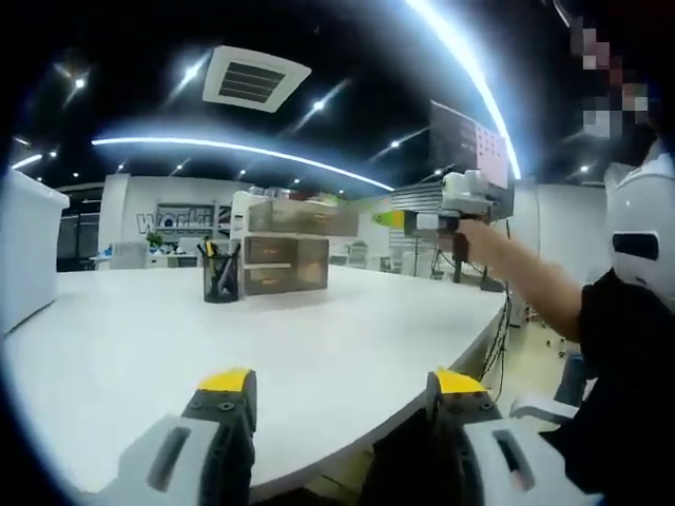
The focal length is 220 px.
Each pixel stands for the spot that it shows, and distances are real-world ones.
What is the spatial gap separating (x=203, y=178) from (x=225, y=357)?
18.680 feet

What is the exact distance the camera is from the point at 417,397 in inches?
6.24

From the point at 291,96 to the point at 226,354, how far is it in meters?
3.070

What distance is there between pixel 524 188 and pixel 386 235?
3.655 metres

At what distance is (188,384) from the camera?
14.2cm

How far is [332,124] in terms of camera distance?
9.688 ft

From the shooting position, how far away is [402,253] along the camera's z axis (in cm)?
520.8

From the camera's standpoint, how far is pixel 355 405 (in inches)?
5.95

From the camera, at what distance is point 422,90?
192.7cm

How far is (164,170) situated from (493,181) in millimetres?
5856

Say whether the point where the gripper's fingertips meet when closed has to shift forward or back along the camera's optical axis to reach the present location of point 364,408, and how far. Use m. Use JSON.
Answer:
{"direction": "forward", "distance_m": 0.023}

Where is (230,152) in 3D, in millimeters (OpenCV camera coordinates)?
(-2219, -2277, 3586)

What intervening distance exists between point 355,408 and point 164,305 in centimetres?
42.3

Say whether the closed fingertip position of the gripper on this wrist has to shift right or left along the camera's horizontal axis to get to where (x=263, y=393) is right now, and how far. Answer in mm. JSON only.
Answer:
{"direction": "left", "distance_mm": 63}

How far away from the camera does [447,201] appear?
31.1cm

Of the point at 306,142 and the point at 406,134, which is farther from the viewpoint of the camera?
the point at 306,142

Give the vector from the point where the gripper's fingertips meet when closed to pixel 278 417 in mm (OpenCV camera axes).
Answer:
(-43, 59, 5)

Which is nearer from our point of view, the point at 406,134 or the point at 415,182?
the point at 406,134

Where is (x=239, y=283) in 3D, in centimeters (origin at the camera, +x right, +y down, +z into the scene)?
(-22.6, 3.6, 45.4)

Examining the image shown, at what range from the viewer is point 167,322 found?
0.872 ft

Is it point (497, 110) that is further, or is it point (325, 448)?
point (497, 110)

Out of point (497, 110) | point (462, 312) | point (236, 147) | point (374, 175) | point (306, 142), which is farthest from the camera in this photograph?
point (374, 175)

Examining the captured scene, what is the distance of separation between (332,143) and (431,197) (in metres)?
2.753

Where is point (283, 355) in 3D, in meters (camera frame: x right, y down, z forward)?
(-0.066, 0.099, 0.228)

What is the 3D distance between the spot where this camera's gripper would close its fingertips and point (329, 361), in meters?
0.112

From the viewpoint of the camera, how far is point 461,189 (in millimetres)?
290

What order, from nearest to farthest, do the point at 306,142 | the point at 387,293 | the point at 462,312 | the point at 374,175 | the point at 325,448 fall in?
the point at 325,448 → the point at 462,312 → the point at 387,293 → the point at 306,142 → the point at 374,175
